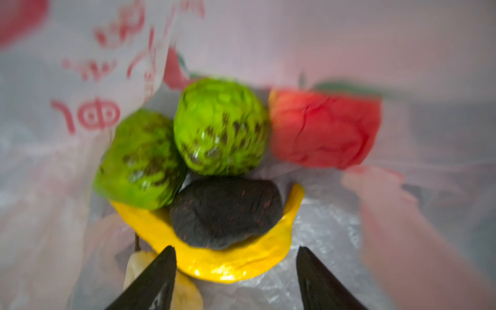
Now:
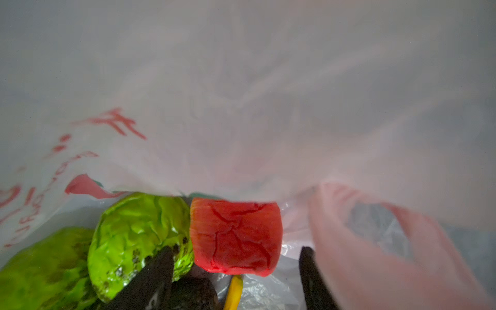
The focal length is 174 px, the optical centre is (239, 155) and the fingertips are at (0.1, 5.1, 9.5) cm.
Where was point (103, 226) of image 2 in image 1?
[188, 96]
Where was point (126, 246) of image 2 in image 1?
[215, 109]
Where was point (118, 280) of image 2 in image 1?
[207, 140]
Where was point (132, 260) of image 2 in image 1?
[222, 122]
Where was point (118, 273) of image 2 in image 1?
[207, 133]
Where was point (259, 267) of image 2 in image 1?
[350, 148]
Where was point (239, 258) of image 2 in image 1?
[327, 139]
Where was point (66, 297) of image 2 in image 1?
[157, 149]
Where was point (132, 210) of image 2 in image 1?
[216, 84]
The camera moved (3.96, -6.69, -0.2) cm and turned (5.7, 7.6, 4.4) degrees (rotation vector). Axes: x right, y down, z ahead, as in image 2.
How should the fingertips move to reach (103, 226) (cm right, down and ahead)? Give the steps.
Same point in image 1: (188, 96)
Lens distortion: small, but non-square pixels can throw off triangulation
Depth by eye ≈ 11.4 cm
Right of the camera ≈ -8.9 cm
Down from the camera ≈ 4.4 cm
From the fingertips = (right, down, depth) - fingertips = (-8.9, 4.4, 11.4) - (0.1, 5.1, 9.5) = (-9.0, -0.7, 1.9) cm
Between the fingers? no
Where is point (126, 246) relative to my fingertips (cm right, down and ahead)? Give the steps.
Same point in image 1: (215, 109)
Lens distortion: small
Without the rotation = (215, 109) rotated by (-5.7, -7.6, -4.4) degrees = (189, 129)
Disparity in y = 129 - 246 = -117 px
Pixels from centre = 129 - 155 = -26 px
Depth = (focal length * move down - pixels from centre * move ahead) / disparity = (174 * (-6.69) - (-26) * (-0.2)) / (-117) = (-1164.06 - 5.2) / (-117) = -1169.26 / (-117) = 10.0 cm
Right of the camera ≈ -6.5 cm
Down from the camera ≈ 4.9 cm
From the fingertips = (right, down, depth) - fingertips = (-6.5, 4.9, 10.0) - (0.1, 5.1, 9.5) = (-6.6, -0.2, 0.5) cm
Between the fingers? no
